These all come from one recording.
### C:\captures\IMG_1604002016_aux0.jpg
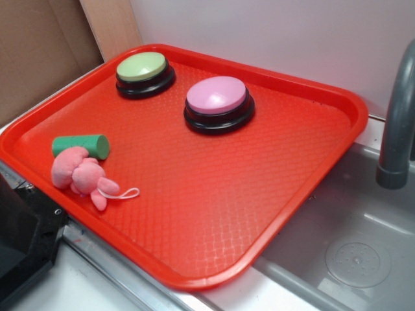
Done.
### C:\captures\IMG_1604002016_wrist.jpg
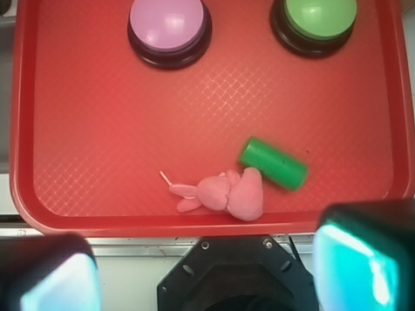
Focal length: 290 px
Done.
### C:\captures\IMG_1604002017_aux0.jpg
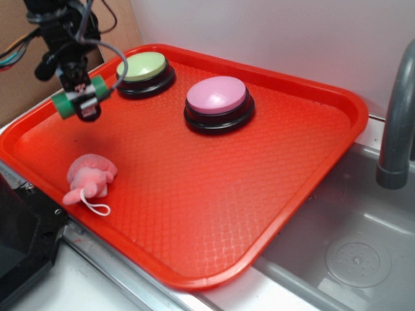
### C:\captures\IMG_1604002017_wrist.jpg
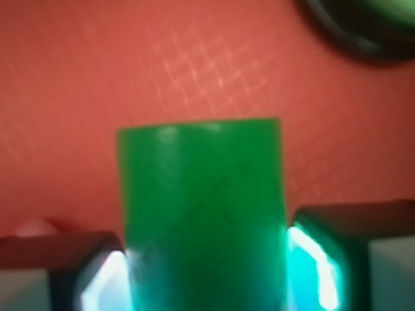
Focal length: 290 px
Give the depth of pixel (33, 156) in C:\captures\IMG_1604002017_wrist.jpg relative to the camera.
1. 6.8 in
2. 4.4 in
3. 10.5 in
2. 4.4 in
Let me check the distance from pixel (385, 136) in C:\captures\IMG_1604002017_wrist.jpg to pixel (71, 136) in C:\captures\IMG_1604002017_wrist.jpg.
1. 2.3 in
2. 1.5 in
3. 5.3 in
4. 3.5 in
3. 5.3 in
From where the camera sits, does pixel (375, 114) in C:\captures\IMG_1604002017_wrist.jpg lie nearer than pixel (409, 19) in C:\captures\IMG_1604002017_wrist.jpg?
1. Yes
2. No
2. No
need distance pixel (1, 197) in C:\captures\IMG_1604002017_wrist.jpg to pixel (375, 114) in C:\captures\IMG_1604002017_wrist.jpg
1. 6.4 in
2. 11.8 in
1. 6.4 in
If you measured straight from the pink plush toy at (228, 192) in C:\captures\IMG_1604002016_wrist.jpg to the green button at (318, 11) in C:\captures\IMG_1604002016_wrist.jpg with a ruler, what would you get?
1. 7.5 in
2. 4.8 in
1. 7.5 in
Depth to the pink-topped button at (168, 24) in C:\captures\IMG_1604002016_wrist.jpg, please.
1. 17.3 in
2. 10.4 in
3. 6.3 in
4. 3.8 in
2. 10.4 in
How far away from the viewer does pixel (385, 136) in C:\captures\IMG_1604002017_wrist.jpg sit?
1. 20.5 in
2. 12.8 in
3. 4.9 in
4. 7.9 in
3. 4.9 in
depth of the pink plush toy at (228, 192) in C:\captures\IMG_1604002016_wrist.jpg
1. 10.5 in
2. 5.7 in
1. 10.5 in
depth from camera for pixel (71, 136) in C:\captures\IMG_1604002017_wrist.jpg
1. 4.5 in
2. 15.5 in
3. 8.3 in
1. 4.5 in
